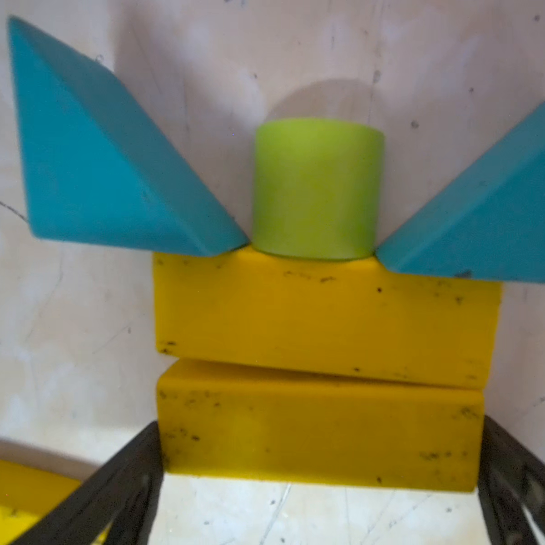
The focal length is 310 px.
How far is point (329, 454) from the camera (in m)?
0.08
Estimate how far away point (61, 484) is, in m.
0.11
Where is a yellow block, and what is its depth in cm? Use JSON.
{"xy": [248, 307], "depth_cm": 8.1}
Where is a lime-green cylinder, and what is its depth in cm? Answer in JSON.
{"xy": [317, 157], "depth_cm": 7.2}
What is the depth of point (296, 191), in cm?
7.4
